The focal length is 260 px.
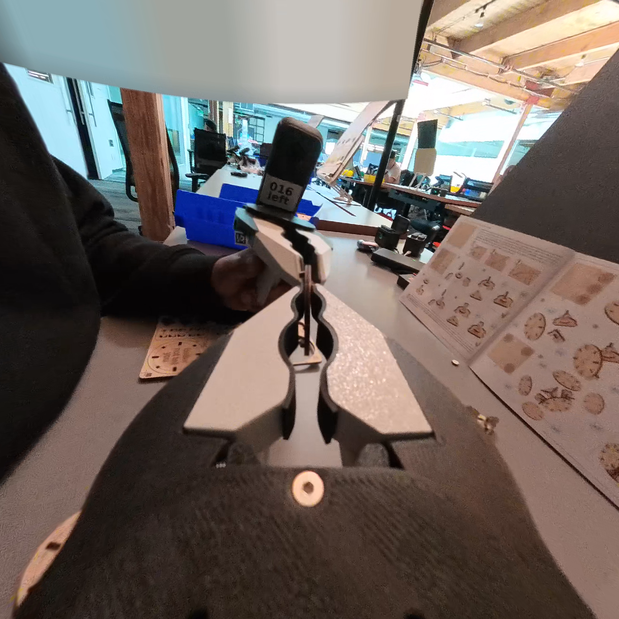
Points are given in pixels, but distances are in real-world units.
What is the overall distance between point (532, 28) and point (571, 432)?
251.24 inches

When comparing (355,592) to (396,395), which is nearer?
(355,592)

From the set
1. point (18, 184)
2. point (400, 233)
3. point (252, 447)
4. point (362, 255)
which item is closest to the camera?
point (252, 447)

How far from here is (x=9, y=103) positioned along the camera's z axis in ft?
0.66

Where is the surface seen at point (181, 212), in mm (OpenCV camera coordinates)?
(-265, -200, 538)

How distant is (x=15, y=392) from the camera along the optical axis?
0.17 meters

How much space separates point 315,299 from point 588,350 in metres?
0.29

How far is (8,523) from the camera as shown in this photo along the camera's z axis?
0.14m

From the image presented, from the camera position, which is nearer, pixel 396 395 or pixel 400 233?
pixel 396 395

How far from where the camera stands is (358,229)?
2.929ft

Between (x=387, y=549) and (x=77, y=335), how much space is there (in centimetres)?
30.1

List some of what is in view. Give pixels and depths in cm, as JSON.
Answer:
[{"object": "cut-out wooden sheet", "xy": [174, 351], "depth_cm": 27.4}, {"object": "open instruction booklet", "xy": [522, 321], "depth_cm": 30.3}, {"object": "wooden disc", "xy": [307, 315], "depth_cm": 13.4}]

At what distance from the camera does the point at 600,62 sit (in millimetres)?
4221

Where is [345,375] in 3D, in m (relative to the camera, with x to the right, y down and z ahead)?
(0.011, 0.020, 0.079)

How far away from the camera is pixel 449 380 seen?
312 millimetres

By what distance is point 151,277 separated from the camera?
299mm

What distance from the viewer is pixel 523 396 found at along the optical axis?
10.93 inches

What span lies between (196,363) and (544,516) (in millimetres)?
276
